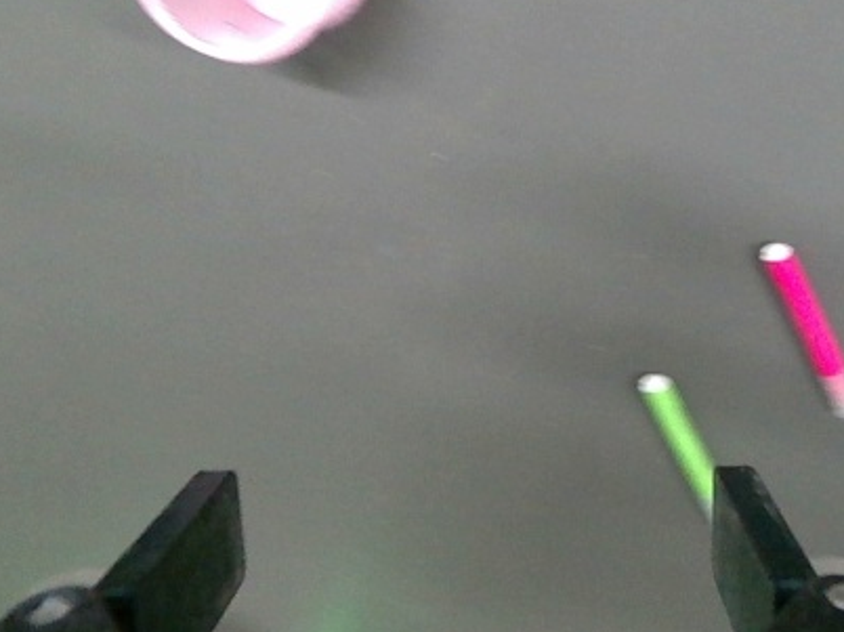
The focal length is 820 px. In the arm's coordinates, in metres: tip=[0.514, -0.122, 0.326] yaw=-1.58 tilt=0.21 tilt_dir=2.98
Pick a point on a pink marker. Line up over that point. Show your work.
Pink marker: pixel (784, 267)
Going straight down, the gripper lands at: (530, 153)
Gap right in the picture ≈ 0.153 m
Gap up in the picture ≈ -0.072 m
Picture right, in the arm's axes = (cos(yaw), sin(yaw)) = (cos(-1.58), sin(-1.58)) = (-0.009, -1.000)
Picture up, in the arm's axes = (-sin(yaw), cos(yaw)) = (1.000, -0.009)
Move = gap right · picture right + gap up · picture up = 0.153 · (-0.009, -1.000) + (-0.072) · (1.000, -0.009) = (-0.073, -0.152) m
Target = tip + move = (0.514, -0.122) + (-0.073, -0.152) = (0.441, -0.274) m
Distance to move = √((-0.073)² + (-0.152)²) = 0.169 m
Lined up before moving (within 0.02 m)? 0.169 ≥ 0.02, so no
